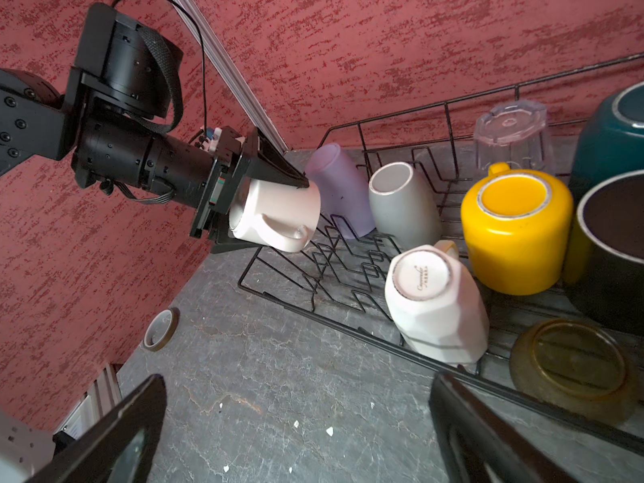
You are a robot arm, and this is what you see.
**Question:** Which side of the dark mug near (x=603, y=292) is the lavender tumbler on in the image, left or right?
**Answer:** Left.

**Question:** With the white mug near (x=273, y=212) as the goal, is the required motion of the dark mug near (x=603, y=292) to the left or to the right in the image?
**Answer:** Left.

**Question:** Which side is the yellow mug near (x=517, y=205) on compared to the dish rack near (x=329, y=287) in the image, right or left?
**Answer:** Right.

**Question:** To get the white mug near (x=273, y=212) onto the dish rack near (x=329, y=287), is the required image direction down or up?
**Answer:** Down.

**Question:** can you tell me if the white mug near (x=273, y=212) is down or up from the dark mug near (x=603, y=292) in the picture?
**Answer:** Up.

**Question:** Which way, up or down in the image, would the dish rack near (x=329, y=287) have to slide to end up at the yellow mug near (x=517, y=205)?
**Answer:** Up.

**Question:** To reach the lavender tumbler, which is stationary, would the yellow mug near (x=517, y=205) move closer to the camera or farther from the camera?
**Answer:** Farther.

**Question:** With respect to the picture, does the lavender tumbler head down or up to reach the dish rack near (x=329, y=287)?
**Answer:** Down.

